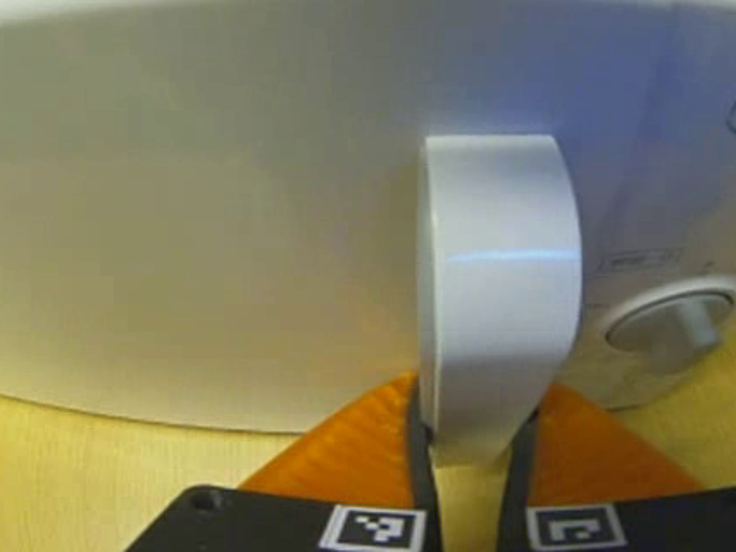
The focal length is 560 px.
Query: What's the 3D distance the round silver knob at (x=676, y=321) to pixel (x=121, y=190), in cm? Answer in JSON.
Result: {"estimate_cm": 14.7}
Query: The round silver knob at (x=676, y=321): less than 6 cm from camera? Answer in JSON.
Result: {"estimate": false}
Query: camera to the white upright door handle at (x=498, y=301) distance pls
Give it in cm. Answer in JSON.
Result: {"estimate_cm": 8.6}
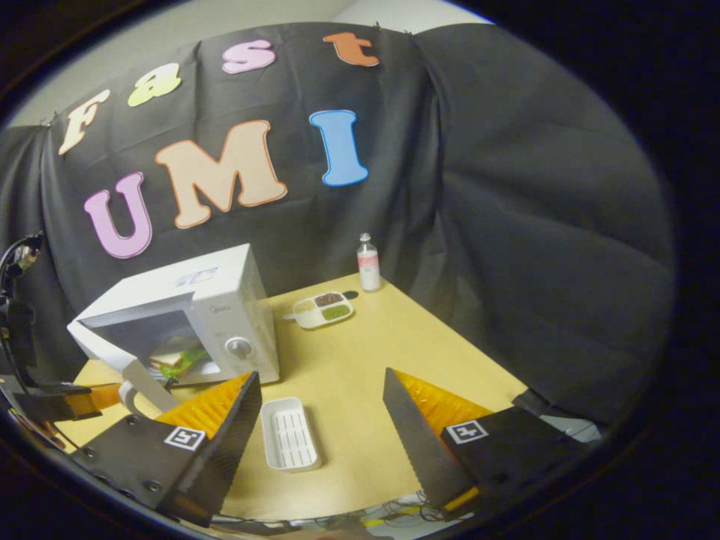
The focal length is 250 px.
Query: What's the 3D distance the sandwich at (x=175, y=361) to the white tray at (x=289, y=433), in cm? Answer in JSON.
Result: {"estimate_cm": 28.3}
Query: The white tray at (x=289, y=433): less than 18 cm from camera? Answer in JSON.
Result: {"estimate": false}
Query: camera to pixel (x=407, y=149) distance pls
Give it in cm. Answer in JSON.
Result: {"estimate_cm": 72.2}
